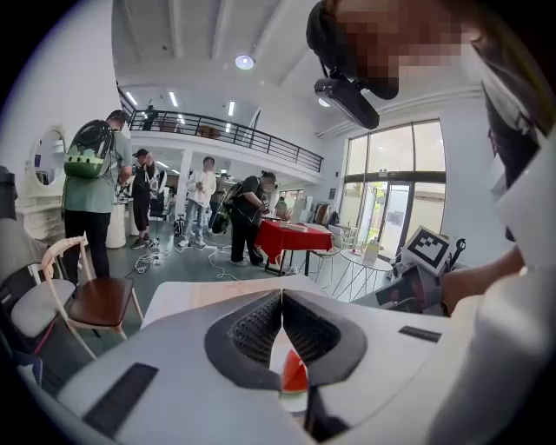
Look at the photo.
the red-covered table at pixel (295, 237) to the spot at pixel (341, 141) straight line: 531.2 centimetres
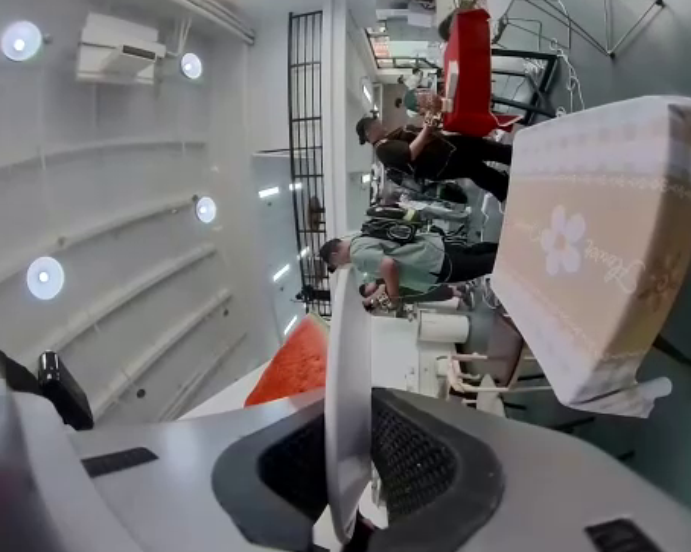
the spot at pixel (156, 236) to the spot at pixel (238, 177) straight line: 237.9 centimetres
